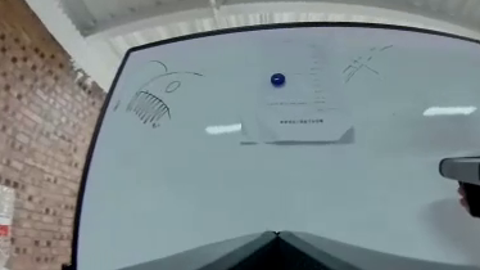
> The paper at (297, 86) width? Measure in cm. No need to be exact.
roughly 18 centimeters
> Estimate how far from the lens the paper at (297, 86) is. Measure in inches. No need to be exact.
roughly 15 inches
